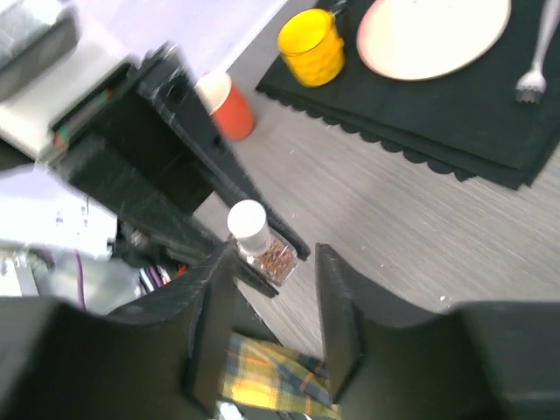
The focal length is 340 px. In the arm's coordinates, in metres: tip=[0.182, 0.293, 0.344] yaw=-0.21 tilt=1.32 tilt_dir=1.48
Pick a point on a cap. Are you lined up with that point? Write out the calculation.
Cap: at (248, 225)
Spot straight below the gripper: (393, 321)
Offset right in the picture ≈ -0.005 m
Offset up in the picture ≈ 0.007 m
Picture right, in the arm's axes = (cos(yaw), sin(yaw)) = (cos(-0.21), sin(-0.21)) = (0.978, -0.208)
Picture up, in the arm's axes = (-sin(yaw), cos(yaw)) = (0.208, 0.978)
Move = offset right × picture right + offset up × picture up = -0.005 × (0.978, -0.208) + 0.007 × (0.208, 0.978) = (-0.003, 0.008) m
Target = tip + move = (0.182, 0.293) + (-0.003, 0.008) = (0.179, 0.301) m
Length of the move = √((-0.003)² + 0.008²) = 0.009 m
Lined up (within 0.02 m)? 0.009 < 0.02, so yes
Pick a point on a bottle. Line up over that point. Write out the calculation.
Bottle: at (269, 254)
Spot straight below the gripper: (393, 321)
Offset right in the picture ≈ -0.013 m
Offset up in the picture ≈ 0.005 m
Picture right, in the arm's axes = (cos(yaw), sin(yaw)) = (cos(-0.21), sin(-0.21)) = (0.978, -0.208)
Picture up, in the arm's axes = (-sin(yaw), cos(yaw)) = (0.208, 0.978)
Move = offset right × picture right + offset up × picture up = -0.013 × (0.978, -0.208) + 0.005 × (0.208, 0.978) = (-0.012, 0.008) m
Target = tip + move = (0.182, 0.293) + (-0.012, 0.008) = (0.170, 0.301) m
Length of the move = √((-0.012)² + 0.008²) = 0.014 m
Already lined up (within 0.02 m)? 0.014 < 0.02, so yes
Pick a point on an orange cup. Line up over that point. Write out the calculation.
Orange cup: at (224, 102)
Spot straight below the gripper: (393, 321)
Offset right in the picture ≈ -0.194 m
Offset up in the picture ≈ 0.320 m
Picture right, in the arm's axes = (cos(yaw), sin(yaw)) = (cos(-0.21), sin(-0.21)) = (0.978, -0.208)
Picture up, in the arm's axes = (-sin(yaw), cos(yaw)) = (0.208, 0.978)
Move = offset right × picture right + offset up × picture up = -0.194 × (0.978, -0.208) + 0.320 × (0.208, 0.978) = (-0.123, 0.353) m
Target = tip + move = (0.182, 0.293) + (-0.123, 0.353) = (0.059, 0.646) m
Length of the move = √((-0.123)² + 0.353²) = 0.374 m
Already lined up (within 0.02 m)? 0.374 ≥ 0.02, so no
